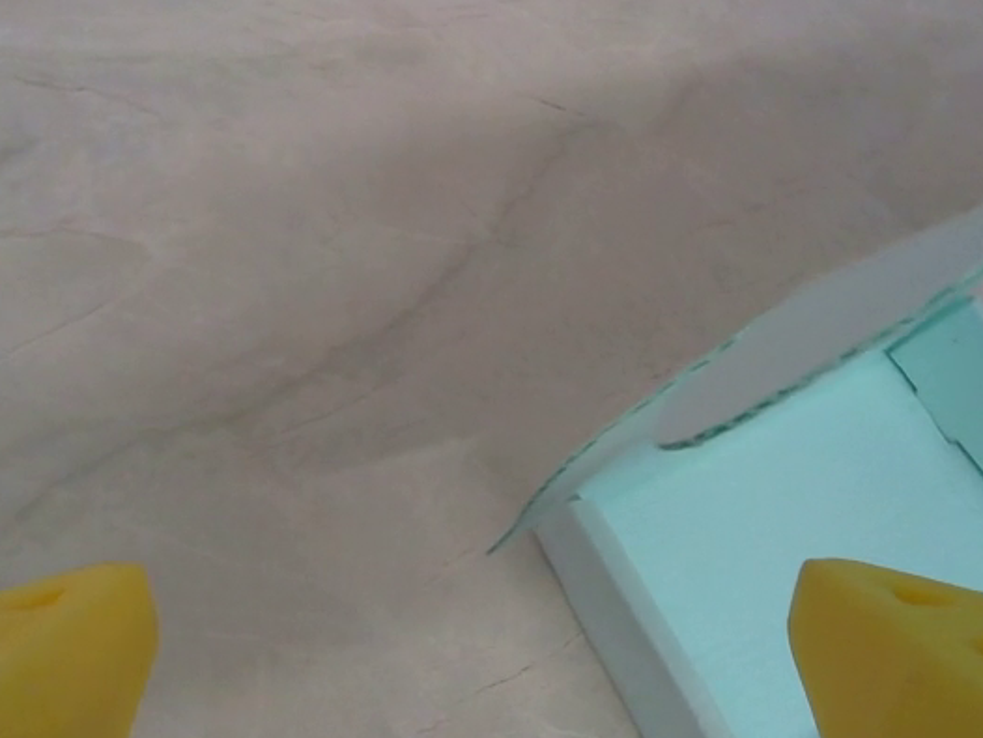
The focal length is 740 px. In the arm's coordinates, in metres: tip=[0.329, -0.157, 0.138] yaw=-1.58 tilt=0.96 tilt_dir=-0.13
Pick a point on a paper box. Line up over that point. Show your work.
Paper box: pixel (873, 425)
Spot straight below the gripper: (396, 662)
Offset right in the image ≈ 0.157 m
Offset up in the image ≈ 0.073 m
Image right, in the arm's axes = (cos(yaw), sin(yaw)) = (cos(-1.58), sin(-1.58)) = (-0.009, -1.000)
Image up, in the arm's axes = (-sin(yaw), cos(yaw)) = (1.000, -0.009)
Move = offset right × image right + offset up × image up = 0.157 × (-0.009, -1.000) + 0.073 × (1.000, -0.009) = (0.072, -0.158) m
Target = tip + move = (0.329, -0.157) + (0.072, -0.158) = (0.401, -0.315) m
Distance to move = √(0.072² + (-0.158)²) = 0.174 m
Lined up before the move (within 0.02 m)? 0.174 ≥ 0.02, so no
